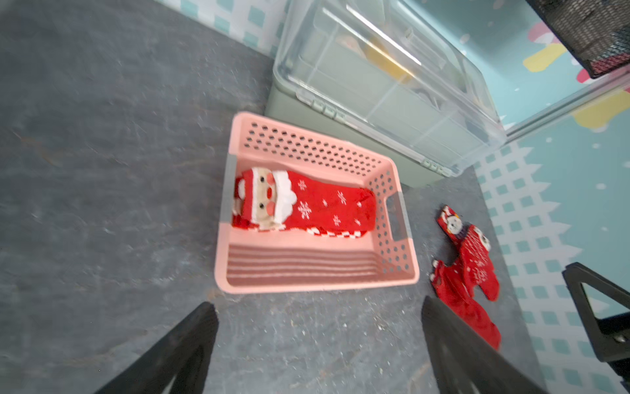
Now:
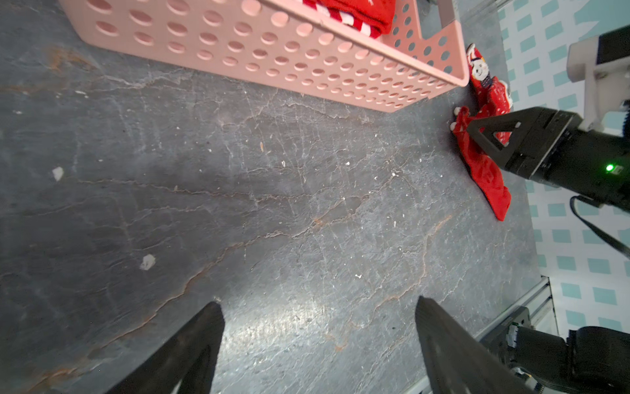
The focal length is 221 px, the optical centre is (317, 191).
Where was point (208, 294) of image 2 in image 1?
out of view
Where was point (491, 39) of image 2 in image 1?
[468, 189]
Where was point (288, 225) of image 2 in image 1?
[303, 377]
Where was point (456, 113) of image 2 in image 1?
[434, 266]
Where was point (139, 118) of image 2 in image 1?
[236, 318]
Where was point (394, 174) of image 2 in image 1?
[380, 328]
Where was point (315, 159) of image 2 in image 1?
[323, 326]
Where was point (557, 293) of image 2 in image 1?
out of view
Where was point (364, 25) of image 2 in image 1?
[356, 231]
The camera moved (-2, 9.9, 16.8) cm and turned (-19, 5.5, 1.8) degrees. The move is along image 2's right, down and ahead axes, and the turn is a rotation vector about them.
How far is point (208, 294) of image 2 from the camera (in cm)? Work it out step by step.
Same point in image 1: out of view, so can't triangulate
Depth: about 14.1 cm
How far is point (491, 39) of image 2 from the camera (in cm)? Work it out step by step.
Same point in image 1: (468, 189)
Lens distortion: small, but non-square pixels can throw off triangulation
Depth: about 56.0 cm
